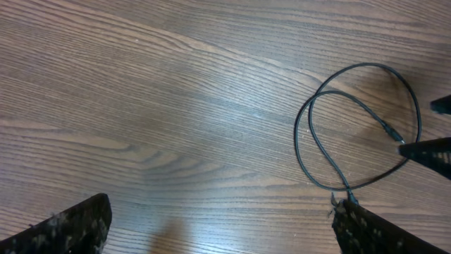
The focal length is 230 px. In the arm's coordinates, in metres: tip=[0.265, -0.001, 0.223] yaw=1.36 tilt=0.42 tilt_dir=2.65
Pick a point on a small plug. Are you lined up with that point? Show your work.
Small plug: pixel (390, 130)
Going straight down, the gripper lands at: (205, 141)
Offset right in the image ~ 0.289 m
Offset up in the image ~ 0.018 m
Image right, in the arm's axes = (cos(yaw), sin(yaw)) = (cos(1.36), sin(1.36)) = (0.209, 0.978)
Image up, in the arm's axes = (-sin(yaw), cos(yaw)) = (-0.978, 0.209)
Move = offset right * image right + offset up * image up = 0.289 * (0.209, 0.978) + 0.018 * (-0.978, 0.209) = (0.043, 0.286) m
New position = tip + move = (0.265, -0.001) + (0.043, 0.286) = (0.308, 0.285) m
Length of the move = sqrt(0.043**2 + 0.286**2) = 0.289 m
Lined up (within 0.02 m)? 0.289 >= 0.02, so no
